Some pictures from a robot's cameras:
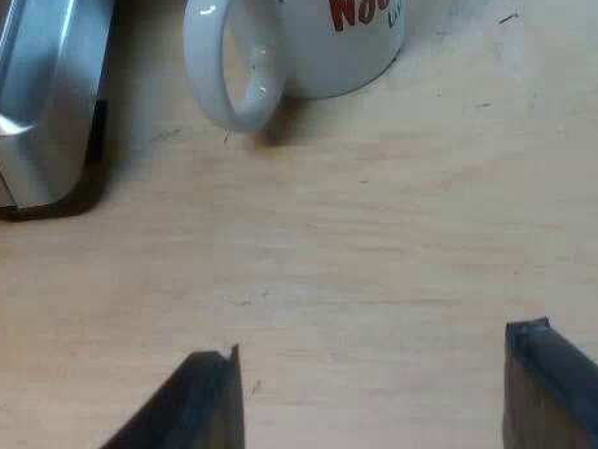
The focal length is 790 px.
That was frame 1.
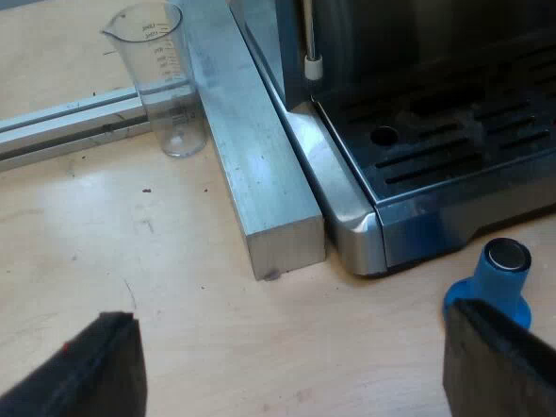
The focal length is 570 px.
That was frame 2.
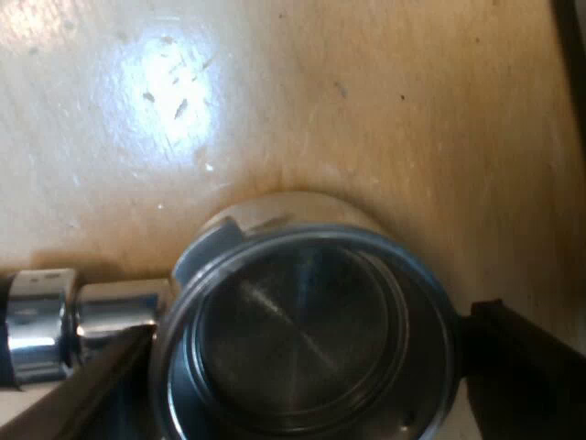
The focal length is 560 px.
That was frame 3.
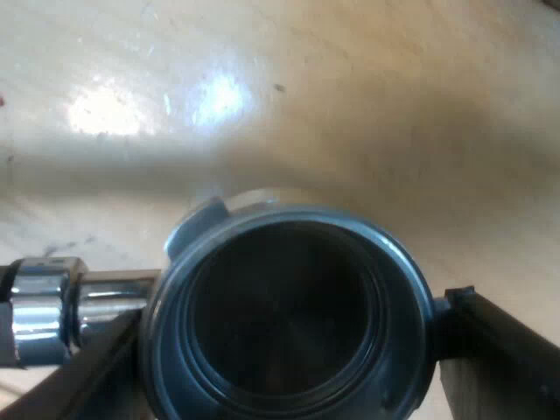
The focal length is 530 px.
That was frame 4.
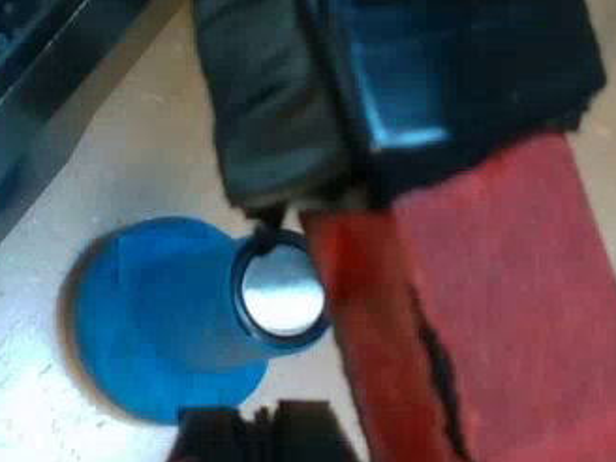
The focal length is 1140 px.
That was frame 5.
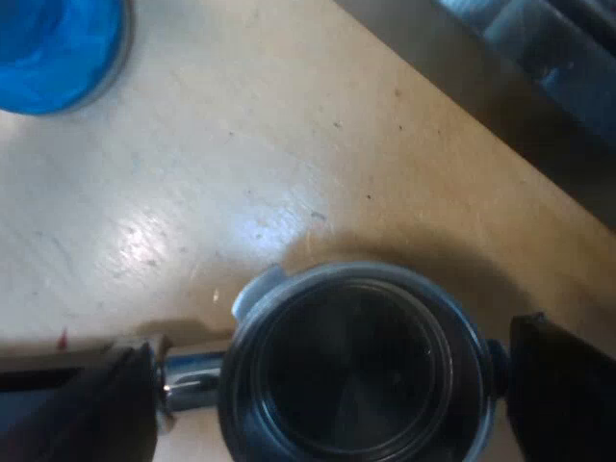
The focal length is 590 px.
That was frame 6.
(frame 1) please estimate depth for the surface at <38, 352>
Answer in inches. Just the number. 12.4
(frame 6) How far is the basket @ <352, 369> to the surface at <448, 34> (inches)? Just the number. 3.0
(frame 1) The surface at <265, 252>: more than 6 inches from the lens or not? Yes.
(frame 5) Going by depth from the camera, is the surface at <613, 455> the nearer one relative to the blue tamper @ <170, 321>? Yes.
